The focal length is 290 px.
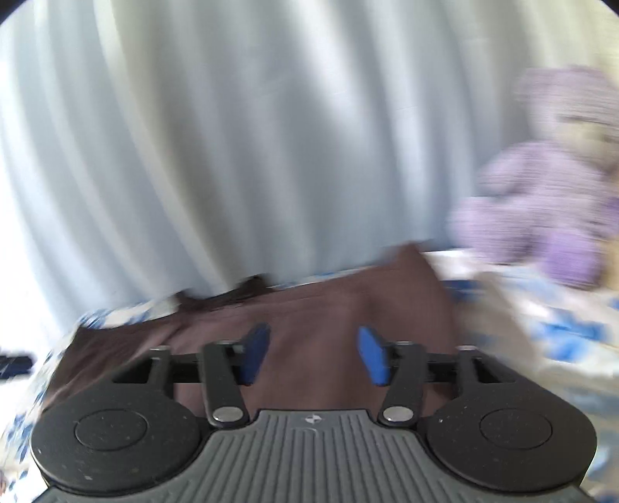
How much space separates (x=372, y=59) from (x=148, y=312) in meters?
0.642

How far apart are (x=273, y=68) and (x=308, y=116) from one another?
4.29 inches

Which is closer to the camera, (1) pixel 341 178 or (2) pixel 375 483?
(2) pixel 375 483

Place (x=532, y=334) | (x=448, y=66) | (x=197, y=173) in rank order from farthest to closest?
1. (x=197, y=173)
2. (x=448, y=66)
3. (x=532, y=334)

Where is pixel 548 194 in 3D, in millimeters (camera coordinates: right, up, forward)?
(369, 113, 333)

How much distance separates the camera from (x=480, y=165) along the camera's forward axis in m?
0.459

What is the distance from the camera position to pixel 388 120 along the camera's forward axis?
441 millimetres

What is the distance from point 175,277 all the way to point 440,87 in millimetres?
674

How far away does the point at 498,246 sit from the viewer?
340mm

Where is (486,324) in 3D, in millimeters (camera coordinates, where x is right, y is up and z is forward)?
(193, -65, 277)

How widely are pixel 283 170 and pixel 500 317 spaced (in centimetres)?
42.1

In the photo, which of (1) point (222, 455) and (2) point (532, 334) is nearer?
(1) point (222, 455)

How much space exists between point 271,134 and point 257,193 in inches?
4.57

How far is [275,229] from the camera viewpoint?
1.839 ft

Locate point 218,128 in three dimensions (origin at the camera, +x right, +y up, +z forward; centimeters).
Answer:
(-17.5, 24.6, 45.0)

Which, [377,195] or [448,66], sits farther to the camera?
[377,195]

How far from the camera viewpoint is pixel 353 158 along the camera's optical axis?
48.4 cm

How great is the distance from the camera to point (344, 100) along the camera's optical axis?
0.427 metres

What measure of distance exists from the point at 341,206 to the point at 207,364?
48.8 cm

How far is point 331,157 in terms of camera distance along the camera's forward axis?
1.591 ft

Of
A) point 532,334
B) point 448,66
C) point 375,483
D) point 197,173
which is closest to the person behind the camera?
point 375,483

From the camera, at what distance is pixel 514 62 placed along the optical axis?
33.4cm

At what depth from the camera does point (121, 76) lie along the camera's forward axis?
0.352 meters
